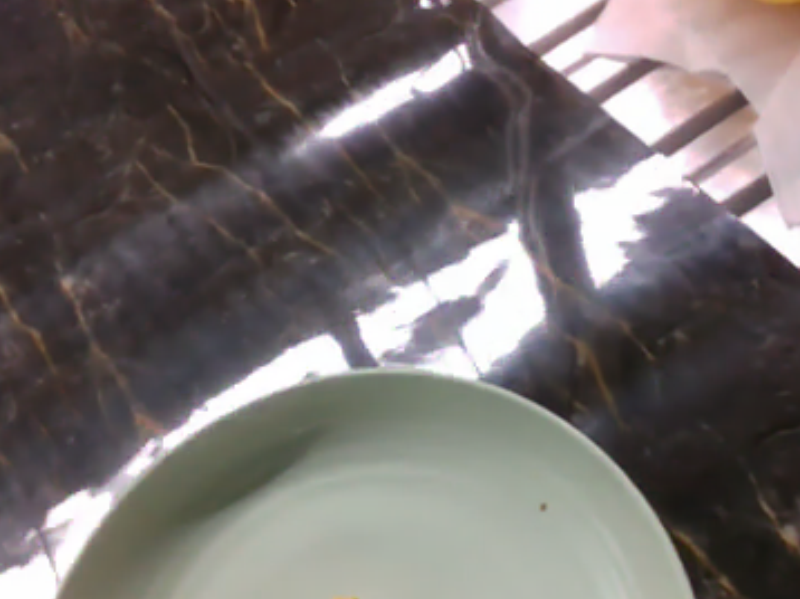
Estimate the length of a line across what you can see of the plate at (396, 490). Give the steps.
Physical size ≈ 18.7 cm
Edges: (56, 595), (667, 535)
Size in pixels = √((667 - 56)² + (595 - 535)²) = 614 px
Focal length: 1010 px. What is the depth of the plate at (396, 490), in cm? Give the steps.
Depth = focal length · physical size / size in pixels = 1010 · 18.7 / 614 = 30.8 cm
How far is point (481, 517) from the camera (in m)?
0.33
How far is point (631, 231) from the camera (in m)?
0.38
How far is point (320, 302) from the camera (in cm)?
38.8
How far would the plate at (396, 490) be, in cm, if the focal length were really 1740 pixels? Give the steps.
Depth = focal length · physical size / size in pixels = 1740 · 18.7 / 614 = 53.0 cm
